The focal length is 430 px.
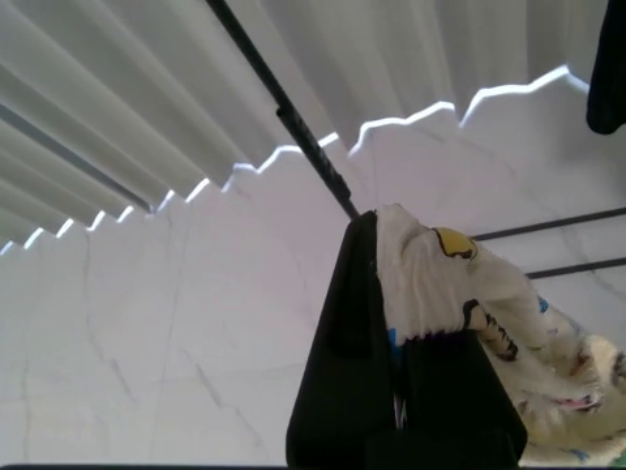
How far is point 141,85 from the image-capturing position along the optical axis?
4.512 ft

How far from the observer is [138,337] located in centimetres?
157.4

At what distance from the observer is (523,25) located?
127.1 centimetres

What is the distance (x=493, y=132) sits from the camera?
1365 millimetres

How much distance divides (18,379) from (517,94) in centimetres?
212.7

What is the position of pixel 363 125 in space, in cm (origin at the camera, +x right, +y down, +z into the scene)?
(19.2, -41.0, 159.7)

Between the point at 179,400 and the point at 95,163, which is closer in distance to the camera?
the point at 179,400

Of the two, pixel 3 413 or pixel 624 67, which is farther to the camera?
pixel 3 413

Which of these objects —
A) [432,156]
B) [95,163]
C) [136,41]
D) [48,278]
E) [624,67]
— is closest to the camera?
[624,67]

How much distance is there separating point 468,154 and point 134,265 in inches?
52.32

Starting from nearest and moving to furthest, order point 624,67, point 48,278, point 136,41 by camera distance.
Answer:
point 624,67 < point 136,41 < point 48,278

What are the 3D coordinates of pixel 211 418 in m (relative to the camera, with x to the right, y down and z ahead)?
(-0.306, 0.561, 1.318)

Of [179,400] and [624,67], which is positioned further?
[179,400]

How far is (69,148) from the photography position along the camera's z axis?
1572 mm

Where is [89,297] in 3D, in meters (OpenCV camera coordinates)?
(-0.893, 0.249, 1.765)

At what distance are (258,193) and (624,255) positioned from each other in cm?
120.1

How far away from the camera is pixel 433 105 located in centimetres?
151.4

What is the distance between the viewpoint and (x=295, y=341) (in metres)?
1.32

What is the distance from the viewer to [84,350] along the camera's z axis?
1650mm

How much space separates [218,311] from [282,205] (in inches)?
17.22

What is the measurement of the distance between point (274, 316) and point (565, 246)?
890 millimetres

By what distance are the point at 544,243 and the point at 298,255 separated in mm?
766

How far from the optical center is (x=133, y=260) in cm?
175.6
